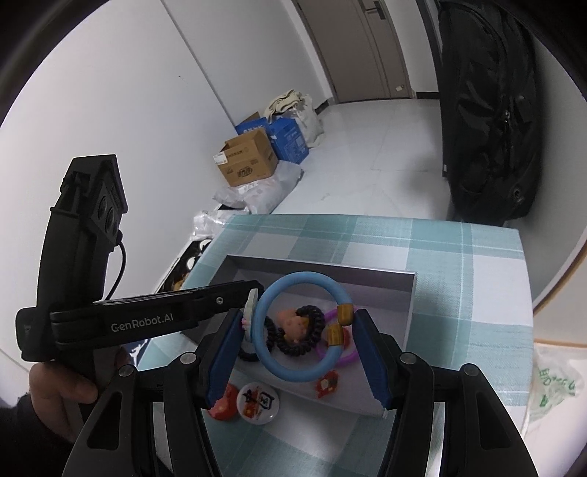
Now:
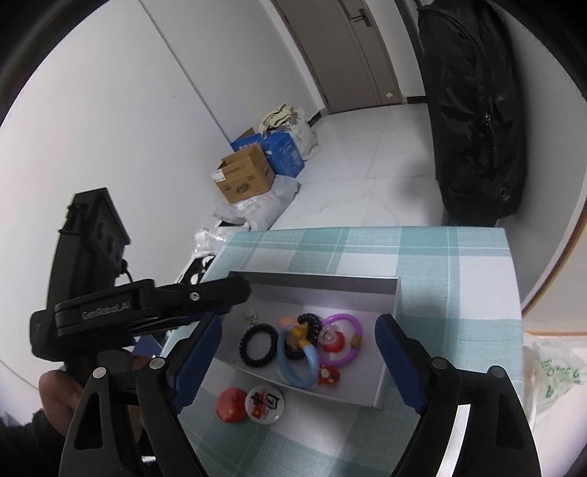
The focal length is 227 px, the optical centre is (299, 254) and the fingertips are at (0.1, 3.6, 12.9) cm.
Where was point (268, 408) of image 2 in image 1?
[261, 407]
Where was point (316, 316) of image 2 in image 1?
[318, 308]
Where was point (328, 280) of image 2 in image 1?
[333, 271]
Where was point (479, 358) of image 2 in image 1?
[489, 364]
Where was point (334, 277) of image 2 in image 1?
[340, 268]
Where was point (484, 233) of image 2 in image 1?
[498, 233]
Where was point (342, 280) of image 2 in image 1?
[350, 271]
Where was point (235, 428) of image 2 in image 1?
[225, 426]
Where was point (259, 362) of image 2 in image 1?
[254, 356]
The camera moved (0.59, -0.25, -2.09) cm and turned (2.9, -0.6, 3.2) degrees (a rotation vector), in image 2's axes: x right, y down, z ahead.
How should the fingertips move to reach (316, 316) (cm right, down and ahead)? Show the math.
In image 1: (318, 308)
Lens distortion: small
With the camera's turn undone = (318, 308) rotated by (-2.9, 0.6, -3.2) degrees = (324, 319)
Parallax in x = 324 - 316 = 8 px, too small to triangulate
Depth by eye ~ 21.6 cm
Right of the camera = (x - centre x) * depth / focal length = (316 - 299) * 21.6 / 227 = 1.6 cm
Down from the camera = (y - centre y) * depth / focal length = (316 - 254) * 21.6 / 227 = 5.9 cm
Offset = (right, down, depth) - fingertips = (1.6, 5.9, 21.6) - (0.1, 3.6, 12.9) = (1.5, 2.3, 8.7) cm
Is that point where the fingertips would close? no
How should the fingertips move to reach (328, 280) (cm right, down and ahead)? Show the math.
In image 1: (333, 271)
Lens distortion: small
With the camera's turn undone = (333, 271) rotated by (-2.9, 0.6, -3.2) degrees = (337, 281)
Parallax in x = 337 - 328 = 9 px, too small to triangulate
Depth by eye ~ 19.4 cm
Right of the camera = (x - centre x) * depth / focal length = (328 - 299) * 19.4 / 227 = 2.5 cm
Down from the camera = (y - centre y) * depth / focal length = (280 - 254) * 19.4 / 227 = 2.2 cm
Offset = (right, down, depth) - fingertips = (2.5, 2.2, 19.4) - (0.1, 3.6, 12.9) = (2.4, -1.4, 6.5) cm
Is that point where the fingertips would close? no
